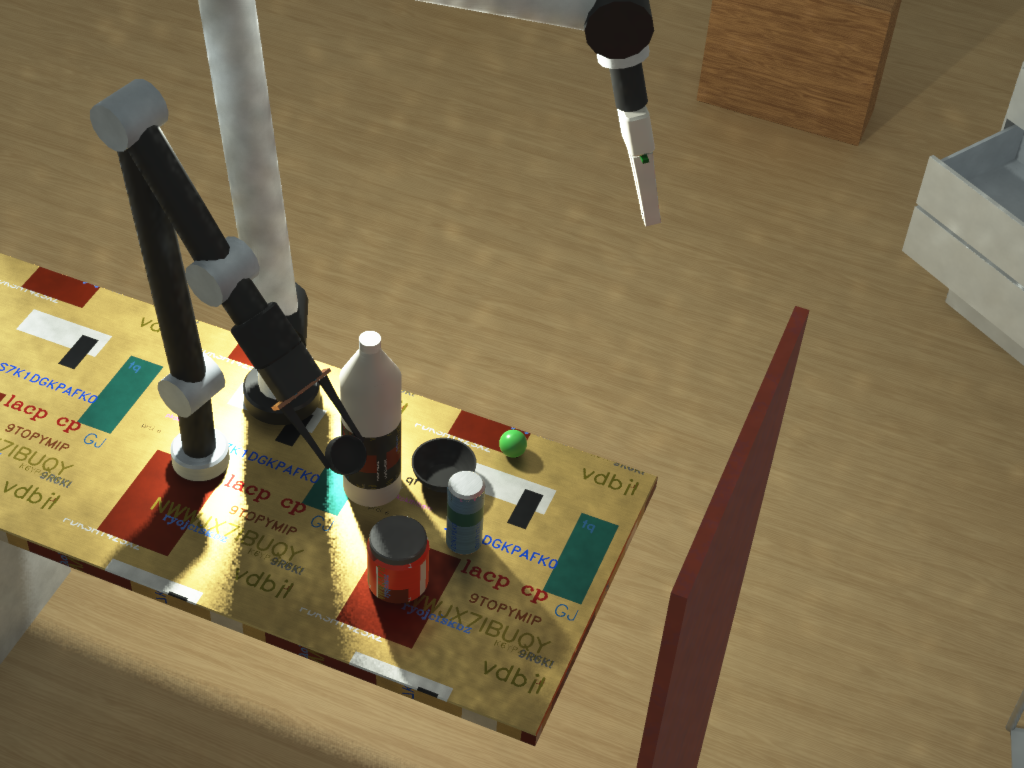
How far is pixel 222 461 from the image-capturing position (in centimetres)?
252.8

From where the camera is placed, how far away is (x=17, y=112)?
14.996 feet

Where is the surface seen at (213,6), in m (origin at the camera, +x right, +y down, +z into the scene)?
(-0.371, -0.469, 2.092)

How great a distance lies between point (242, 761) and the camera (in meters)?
3.235

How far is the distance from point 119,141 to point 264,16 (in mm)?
2942

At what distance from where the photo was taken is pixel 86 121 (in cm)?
455.9

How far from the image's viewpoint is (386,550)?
2.333 m

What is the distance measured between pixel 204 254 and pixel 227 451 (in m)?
0.441

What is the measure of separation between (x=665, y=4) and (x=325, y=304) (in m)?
1.640

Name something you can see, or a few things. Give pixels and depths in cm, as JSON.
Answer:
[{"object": "bowl", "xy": [441, 462], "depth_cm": 257.6}, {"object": "jar", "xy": [398, 559], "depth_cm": 232.4}]

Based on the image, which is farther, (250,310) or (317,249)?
(317,249)

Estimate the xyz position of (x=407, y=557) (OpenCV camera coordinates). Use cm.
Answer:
(-14.4, 24.0, 232.7)

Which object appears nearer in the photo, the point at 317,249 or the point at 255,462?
the point at 255,462

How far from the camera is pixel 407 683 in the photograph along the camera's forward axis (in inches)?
90.78

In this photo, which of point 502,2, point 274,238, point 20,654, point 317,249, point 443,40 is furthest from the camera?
point 443,40

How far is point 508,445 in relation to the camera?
8.429ft

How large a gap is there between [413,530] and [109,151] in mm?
2454

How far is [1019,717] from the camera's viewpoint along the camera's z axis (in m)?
3.331
